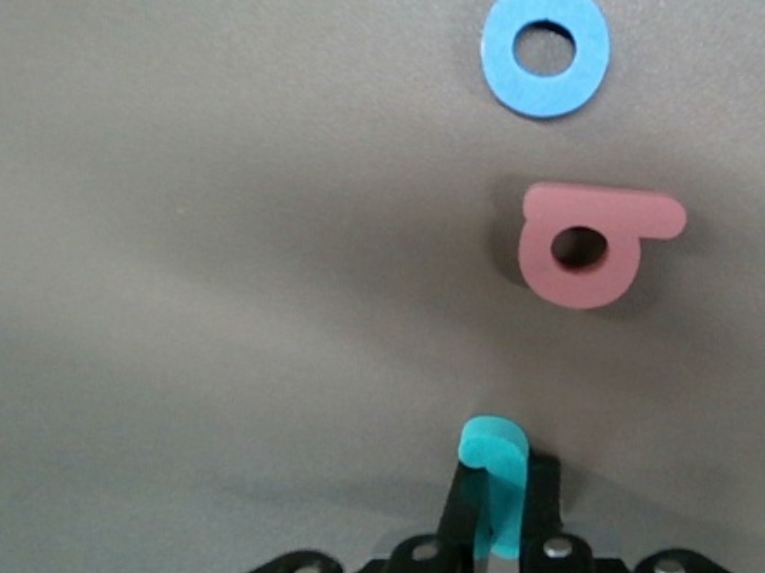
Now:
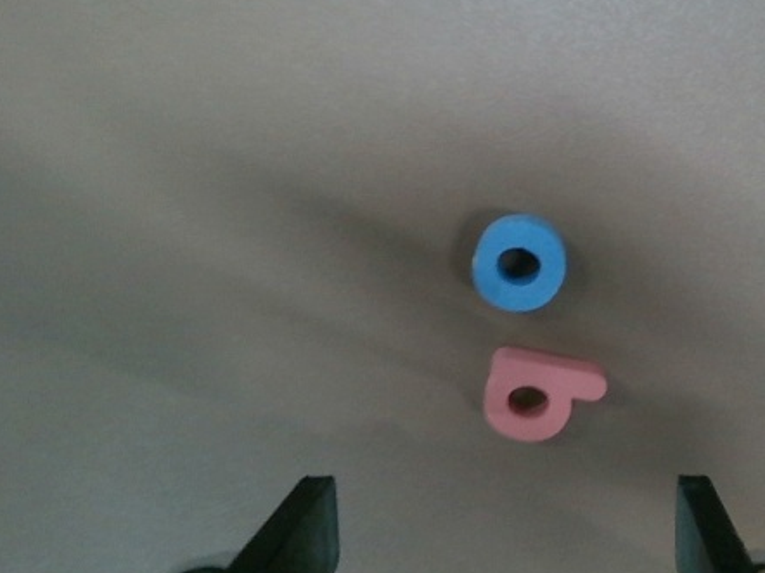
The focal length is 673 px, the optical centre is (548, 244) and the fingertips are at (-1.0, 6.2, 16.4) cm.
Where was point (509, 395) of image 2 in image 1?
[554, 243]
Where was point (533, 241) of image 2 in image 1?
[560, 7]
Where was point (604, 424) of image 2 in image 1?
[687, 281]
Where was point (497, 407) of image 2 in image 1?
[539, 263]
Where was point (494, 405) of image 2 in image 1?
[534, 261]
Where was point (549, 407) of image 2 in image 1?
[610, 255]
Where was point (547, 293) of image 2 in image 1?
[590, 82]
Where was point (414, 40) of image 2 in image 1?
out of view
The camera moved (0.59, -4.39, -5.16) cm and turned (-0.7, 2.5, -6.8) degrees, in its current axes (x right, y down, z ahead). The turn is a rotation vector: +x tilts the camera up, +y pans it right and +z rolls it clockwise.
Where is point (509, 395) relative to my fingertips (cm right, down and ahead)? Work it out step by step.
Same point in image 1: (554, 243)
Lens distortion: small
With the camera's turn undone = (554, 243) rotated by (0.7, -2.5, 6.8) degrees = (525, 234)
Shift in y = 234 − 395 = -161 px
Pixels from centre = 234 − 244 = -10 px
Depth = (focal length × move down − pixels from centre × move ahead) ÷ shift = (673 × (-4.39) − (-10) × (-5.16)) ÷ (-161) = (-2954.47 − 51.6) ÷ (-161) = -3006.07 ÷ (-161) = 18.7 cm
Right of the camera = (x − centre x) × depth ÷ focal length = (509 − 548) × 18.7 ÷ 673 = -1.1 cm
Down from the camera = (y − centre y) × depth ÷ focal length = (395 − 244) × 18.7 ÷ 673 = 4.2 cm
From the fingertips = (right, down, depth) − fingertips = (-1.1, 4.2, 18.7) − (-1.0, 6.2, 16.4) = (-0.1, -2.0, 2.3) cm
Between the fingers? no
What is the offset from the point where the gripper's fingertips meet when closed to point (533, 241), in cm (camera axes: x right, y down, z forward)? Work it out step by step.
Same point in image 1: (560, 7)
Lens distortion: small
With the camera's turn undone = (560, 7) rotated by (0.7, -2.5, 6.8) degrees = (559, -1)
Shift in y = -1 − 241 = -242 px
Pixels from centre = -1 − 244 = -245 px
Depth = (focal length × move down − pixels from centre × move ahead) ÷ shift = (673 × (-4.39) − (-245) × (-5.16)) ÷ (-242) = (-2954.47 − 1264.2) ÷ (-242) = -4218.67 ÷ (-242) = 17.4 cm
Right of the camera = (x − centre x) × depth ÷ focal length = (533 − 548) × 17.4 ÷ 673 = -0.4 cm
Down from the camera = (y − centre y) × depth ÷ focal length = (241 − 244) × 17.4 ÷ 673 = -0.1 cm
From the fingertips = (right, down, depth) − fingertips = (-0.4, -0.1, 17.4) − (-1.0, 6.2, 16.4) = (0.6, -6.3, 1.0) cm
Between the fingers? no
